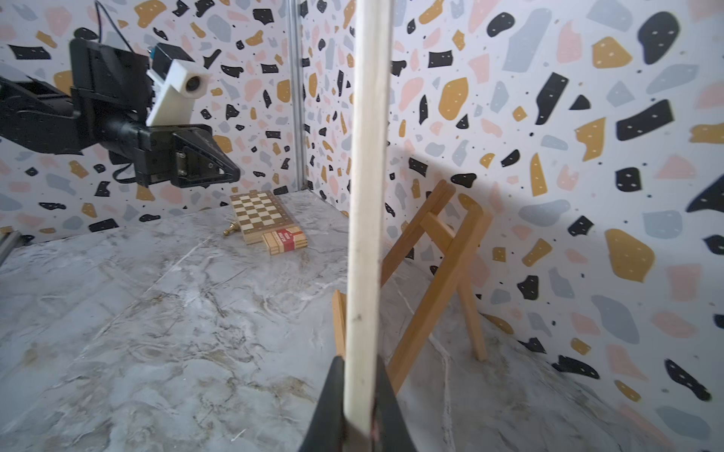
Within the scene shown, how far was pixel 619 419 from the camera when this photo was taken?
12.73 inches

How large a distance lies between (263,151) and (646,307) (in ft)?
3.057

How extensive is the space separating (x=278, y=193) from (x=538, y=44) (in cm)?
82.3

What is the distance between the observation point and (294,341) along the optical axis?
39.1 cm

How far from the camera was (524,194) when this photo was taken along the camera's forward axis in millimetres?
388

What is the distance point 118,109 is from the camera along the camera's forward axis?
1.065 feet

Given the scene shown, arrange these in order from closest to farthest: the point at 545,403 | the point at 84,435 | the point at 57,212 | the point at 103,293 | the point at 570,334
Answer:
the point at 84,435
the point at 545,403
the point at 570,334
the point at 103,293
the point at 57,212

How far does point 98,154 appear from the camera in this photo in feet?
2.098

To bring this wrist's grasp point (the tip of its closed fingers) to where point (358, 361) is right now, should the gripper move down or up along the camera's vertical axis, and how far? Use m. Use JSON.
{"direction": "up", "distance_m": 0.019}

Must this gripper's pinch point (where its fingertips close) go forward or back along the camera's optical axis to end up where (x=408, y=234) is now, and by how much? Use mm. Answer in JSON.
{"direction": "forward", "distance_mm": 256}

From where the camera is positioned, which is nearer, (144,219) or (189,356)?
(189,356)

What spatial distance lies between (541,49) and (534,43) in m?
0.013

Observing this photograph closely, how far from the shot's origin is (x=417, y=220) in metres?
0.343

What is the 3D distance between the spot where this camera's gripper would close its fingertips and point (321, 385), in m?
0.287

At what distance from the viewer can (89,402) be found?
30.6 cm

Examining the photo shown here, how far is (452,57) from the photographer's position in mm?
433

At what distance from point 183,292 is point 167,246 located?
18.2 cm

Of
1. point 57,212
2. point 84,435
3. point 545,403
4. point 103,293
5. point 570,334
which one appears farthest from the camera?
point 57,212

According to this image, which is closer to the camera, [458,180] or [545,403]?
[545,403]

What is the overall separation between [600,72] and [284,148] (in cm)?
81.8

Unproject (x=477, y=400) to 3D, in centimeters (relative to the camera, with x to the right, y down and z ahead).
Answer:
(15.8, 21.5, 33.3)

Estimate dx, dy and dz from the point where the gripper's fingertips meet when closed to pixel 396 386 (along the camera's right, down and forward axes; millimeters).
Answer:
(42, 111, 176)

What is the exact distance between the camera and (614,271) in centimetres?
32.2

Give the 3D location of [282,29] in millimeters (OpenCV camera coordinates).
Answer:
(-224, -549, 766)

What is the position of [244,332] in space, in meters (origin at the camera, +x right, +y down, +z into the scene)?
(-0.177, 0.159, 0.400)

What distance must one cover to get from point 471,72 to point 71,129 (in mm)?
553

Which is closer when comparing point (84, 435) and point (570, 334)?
point (84, 435)
